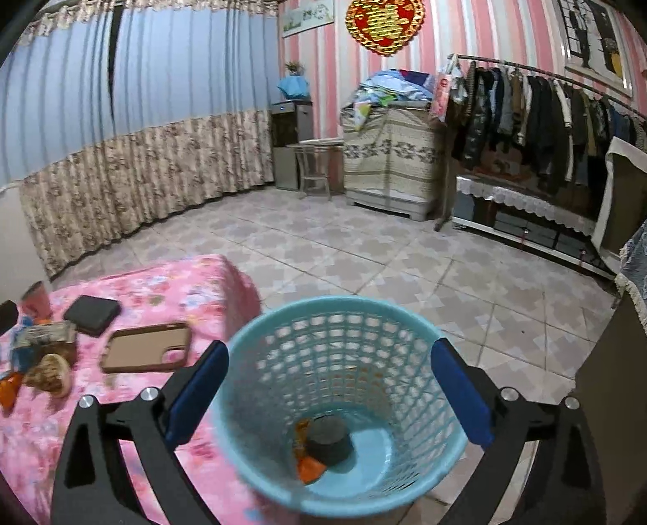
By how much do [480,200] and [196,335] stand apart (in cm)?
188.6

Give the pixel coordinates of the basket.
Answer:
(286, 327)

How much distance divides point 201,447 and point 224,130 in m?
2.85

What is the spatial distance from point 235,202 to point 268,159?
741 millimetres

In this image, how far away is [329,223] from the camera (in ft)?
6.12

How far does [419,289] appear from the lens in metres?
1.14

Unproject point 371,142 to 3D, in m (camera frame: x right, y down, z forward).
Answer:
(0.369, -0.927, 1.820)

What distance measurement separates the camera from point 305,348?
0.33 m

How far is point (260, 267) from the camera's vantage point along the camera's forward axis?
136.4 centimetres

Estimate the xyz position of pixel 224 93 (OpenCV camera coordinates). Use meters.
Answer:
(-1.052, -1.785, 2.155)

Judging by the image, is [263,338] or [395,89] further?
[395,89]

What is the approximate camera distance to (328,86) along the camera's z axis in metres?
2.28

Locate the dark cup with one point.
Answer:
[329,442]

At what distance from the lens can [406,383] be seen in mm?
305

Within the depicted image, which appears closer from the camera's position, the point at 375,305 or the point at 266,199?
the point at 375,305

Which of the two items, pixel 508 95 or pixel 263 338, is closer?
pixel 263 338

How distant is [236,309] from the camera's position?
434 millimetres

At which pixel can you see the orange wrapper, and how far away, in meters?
(307, 467), 0.301 meters

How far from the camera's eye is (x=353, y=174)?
2059mm

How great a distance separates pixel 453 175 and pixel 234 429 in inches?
83.49
